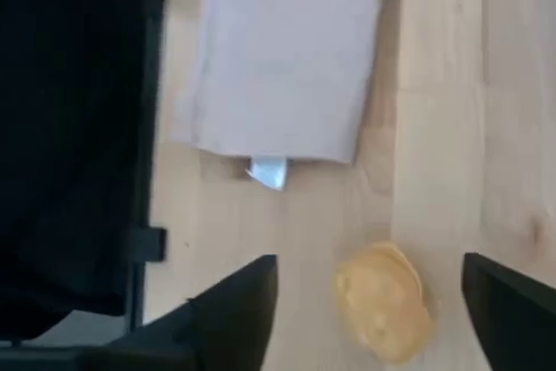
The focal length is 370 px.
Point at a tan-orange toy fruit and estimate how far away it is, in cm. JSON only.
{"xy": [378, 280], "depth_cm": 18.3}
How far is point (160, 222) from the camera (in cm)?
27.8
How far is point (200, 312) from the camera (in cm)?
6.8
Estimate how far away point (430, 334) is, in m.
0.20
